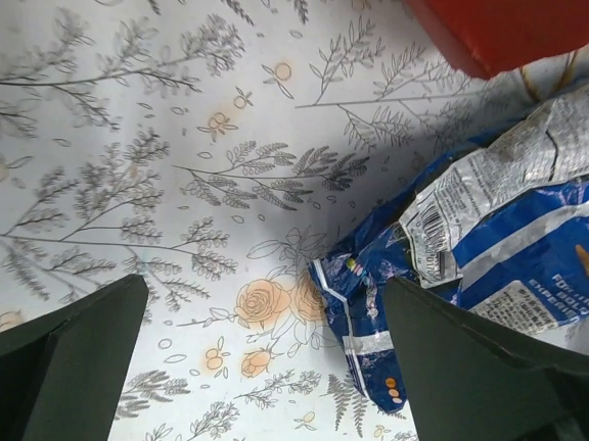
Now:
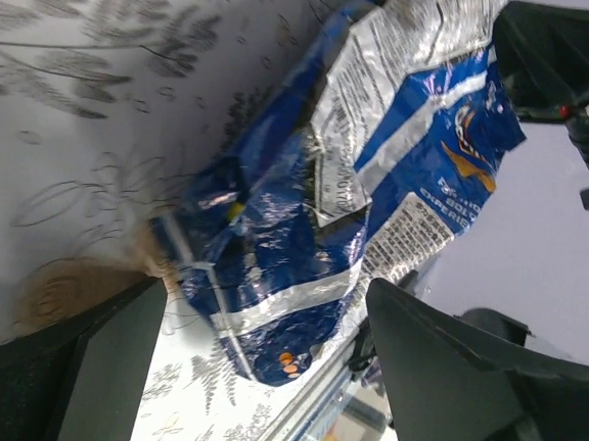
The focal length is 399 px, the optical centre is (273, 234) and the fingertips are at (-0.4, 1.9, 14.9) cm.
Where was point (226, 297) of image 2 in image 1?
[353, 325]
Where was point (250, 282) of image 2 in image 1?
[369, 317]
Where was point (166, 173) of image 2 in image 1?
[327, 243]
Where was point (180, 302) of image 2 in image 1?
[325, 328]
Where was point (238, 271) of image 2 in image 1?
[362, 308]
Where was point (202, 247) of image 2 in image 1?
[332, 281]
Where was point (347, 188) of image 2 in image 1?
[433, 262]
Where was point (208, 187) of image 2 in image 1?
[337, 249]
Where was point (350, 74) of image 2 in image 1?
[448, 191]
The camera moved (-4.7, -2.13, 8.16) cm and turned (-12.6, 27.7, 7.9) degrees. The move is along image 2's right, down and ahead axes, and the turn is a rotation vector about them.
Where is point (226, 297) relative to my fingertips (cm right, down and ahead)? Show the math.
Same point in image 1: (353, 325)
Lens distortion: small
Corrected for the turn = (353, 325) rotated by (12.6, -27.7, -7.9) degrees = (162, 237)
Shift in x = 162 - 226 = -64 px
Pixels from centre = 162 - 273 = -111 px
Depth = (focal length * move right - pixels from centre * move ahead) / shift = (399 * (-4.7) - (-111) * 8.16) / (-64) = (-1875.3 - (-905.76)) / (-64) = -969.54 / (-64) = 15.1 cm
Right of the camera = (x - centre x) * depth / focal length = (226 - 273) * 15.1 / 399 = -1.8 cm
Down from the camera = (y - centre y) * depth / focal length = (297 - 234) * 15.1 / 399 = 2.4 cm
From the fingertips = (right, down, depth) - fingertips = (-1.8, 2.4, 15.1) - (-0.4, 1.9, 14.9) = (-1.4, 0.5, 0.2) cm
Between the fingers? yes
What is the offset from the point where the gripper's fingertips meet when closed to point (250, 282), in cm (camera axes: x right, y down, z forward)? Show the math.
Same point in image 1: (369, 317)
Lens distortion: small
Corrected for the turn = (369, 317) rotated by (12.6, -27.7, -7.9) degrees = (176, 226)
Shift in x = 176 - 250 = -74 px
Pixels from centre = 176 - 273 = -97 px
Depth = (focal length * move right - pixels from centre * move ahead) / shift = (399 * (-4.7) - (-97) * 8.16) / (-74) = (-1875.3 - (-791.52)) / (-74) = -1083.78 / (-74) = 14.6 cm
Right of the camera = (x - centre x) * depth / focal length = (250 - 273) * 14.6 / 399 = -0.8 cm
Down from the camera = (y - centre y) * depth / focal length = (282 - 234) * 14.6 / 399 = 1.8 cm
From the fingertips = (right, down, depth) - fingertips = (-0.8, 1.8, 14.6) - (-0.4, 1.9, 14.9) = (-0.4, -0.1, -0.3) cm
Between the fingers? yes
